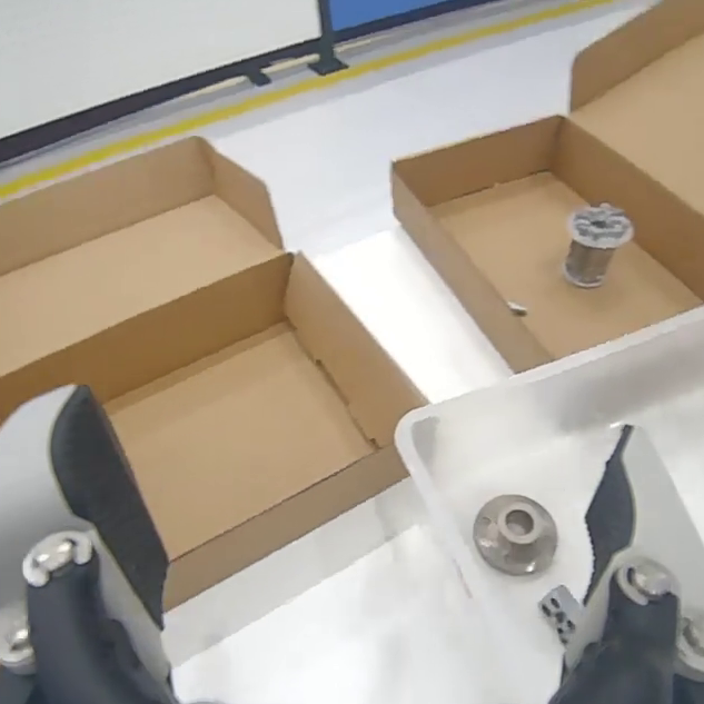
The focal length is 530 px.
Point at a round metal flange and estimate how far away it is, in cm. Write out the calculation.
Position in the image: (514, 535)
Opposite edges: (515, 494), (515, 575)
Apparent span = 575 - 494 = 81 px
True span ~ 5.4 cm
Distance from the camera = focal length * true span / apparent span = 530 * 5.4 / 81 = 35.3 cm
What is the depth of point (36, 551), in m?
0.08
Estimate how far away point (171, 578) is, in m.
0.33
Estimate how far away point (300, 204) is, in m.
1.53
